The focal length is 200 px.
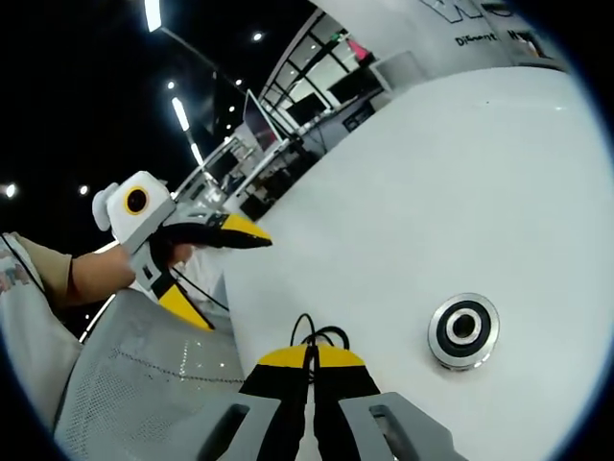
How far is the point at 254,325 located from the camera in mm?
233

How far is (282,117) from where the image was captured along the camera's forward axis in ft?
13.29

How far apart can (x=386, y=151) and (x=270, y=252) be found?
0.29 metres

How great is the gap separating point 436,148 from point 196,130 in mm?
4309

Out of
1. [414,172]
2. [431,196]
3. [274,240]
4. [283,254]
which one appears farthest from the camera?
[274,240]

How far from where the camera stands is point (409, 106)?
473 mm

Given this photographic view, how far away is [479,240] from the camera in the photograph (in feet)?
0.38

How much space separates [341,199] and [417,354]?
0.26 meters

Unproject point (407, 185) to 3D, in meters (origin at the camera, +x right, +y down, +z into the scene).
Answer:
(0.122, -0.072, 0.224)

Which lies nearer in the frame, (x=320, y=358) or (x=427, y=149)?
(x=320, y=358)

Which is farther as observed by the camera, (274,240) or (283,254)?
(274,240)

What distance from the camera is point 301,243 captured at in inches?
11.73

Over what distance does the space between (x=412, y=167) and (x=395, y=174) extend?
2.7 centimetres

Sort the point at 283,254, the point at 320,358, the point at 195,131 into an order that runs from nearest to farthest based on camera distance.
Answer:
the point at 320,358 < the point at 283,254 < the point at 195,131

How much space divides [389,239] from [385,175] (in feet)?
0.45

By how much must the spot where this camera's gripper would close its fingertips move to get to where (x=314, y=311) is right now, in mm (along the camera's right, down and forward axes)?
(1, 3, 62)

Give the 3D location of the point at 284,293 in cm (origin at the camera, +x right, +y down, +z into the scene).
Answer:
(-3.0, 5.9, 23.9)

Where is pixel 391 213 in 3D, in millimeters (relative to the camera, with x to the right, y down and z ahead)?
(91, -34, 209)

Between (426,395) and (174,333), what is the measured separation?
30.8 centimetres

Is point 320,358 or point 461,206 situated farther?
point 461,206

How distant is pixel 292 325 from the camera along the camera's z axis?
0.629ft

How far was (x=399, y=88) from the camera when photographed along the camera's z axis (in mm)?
1159

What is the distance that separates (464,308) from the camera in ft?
0.26

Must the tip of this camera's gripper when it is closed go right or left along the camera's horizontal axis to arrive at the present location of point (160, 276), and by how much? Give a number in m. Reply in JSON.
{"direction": "left", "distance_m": 0.133}

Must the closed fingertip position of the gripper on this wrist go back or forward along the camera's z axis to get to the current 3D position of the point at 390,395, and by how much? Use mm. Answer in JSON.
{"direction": "back", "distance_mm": 75}

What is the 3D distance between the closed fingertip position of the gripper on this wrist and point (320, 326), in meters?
0.04

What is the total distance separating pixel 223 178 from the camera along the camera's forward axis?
3.27m
